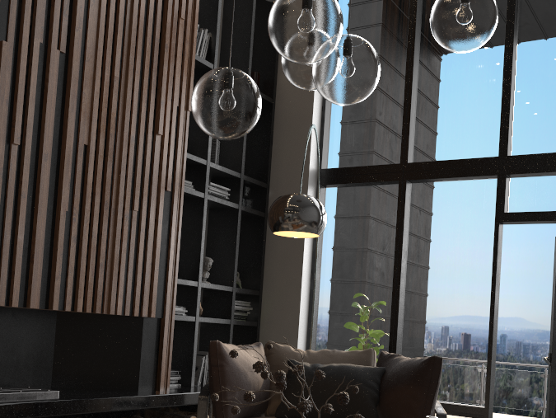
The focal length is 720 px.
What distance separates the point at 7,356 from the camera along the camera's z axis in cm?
467

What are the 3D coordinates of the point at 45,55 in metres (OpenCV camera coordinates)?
(-1.42, -0.93, 4.54)

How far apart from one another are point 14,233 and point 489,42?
4.26 metres

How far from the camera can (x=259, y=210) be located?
22.8 ft

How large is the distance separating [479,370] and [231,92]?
14.1 ft

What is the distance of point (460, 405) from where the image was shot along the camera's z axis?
5804 millimetres

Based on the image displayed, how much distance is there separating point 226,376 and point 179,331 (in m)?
1.89

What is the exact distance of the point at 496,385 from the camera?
10215 millimetres

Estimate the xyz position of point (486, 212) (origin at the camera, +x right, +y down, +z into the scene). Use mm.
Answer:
(1742, 35, 6111)

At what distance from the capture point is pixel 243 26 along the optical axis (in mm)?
6845

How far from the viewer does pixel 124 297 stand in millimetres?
5012

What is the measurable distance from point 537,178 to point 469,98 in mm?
939

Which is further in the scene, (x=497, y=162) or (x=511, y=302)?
(x=511, y=302)

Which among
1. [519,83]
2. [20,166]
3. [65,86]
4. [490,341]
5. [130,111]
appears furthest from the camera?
[519,83]

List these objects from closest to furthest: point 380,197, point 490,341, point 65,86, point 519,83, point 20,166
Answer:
point 20,166
point 65,86
point 490,341
point 519,83
point 380,197

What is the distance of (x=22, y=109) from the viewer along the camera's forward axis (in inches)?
170

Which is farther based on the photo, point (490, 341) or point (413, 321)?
point (413, 321)

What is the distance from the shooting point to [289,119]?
6.99 meters

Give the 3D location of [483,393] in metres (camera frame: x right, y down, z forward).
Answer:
(1.69, 1.52, 5.83)

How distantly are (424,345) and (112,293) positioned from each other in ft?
9.16

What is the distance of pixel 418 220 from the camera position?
6.41 metres

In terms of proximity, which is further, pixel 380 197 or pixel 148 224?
pixel 380 197

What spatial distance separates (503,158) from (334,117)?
173 cm
